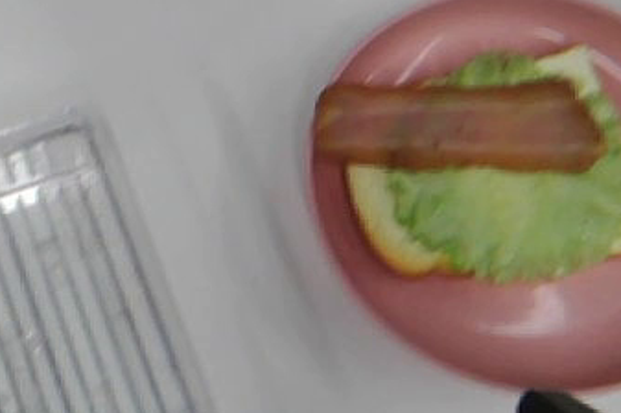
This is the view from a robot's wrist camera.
the bacon strip - width (centimetres):
3.8
length estimate for the bacon strip (centimetres):
13.3
the pink plate at pixel (599, 327) distance from the bacon strip at pixel (531, 128) (centimetres):
10.1
measured depth of the pink plate (centimetres):
44.0
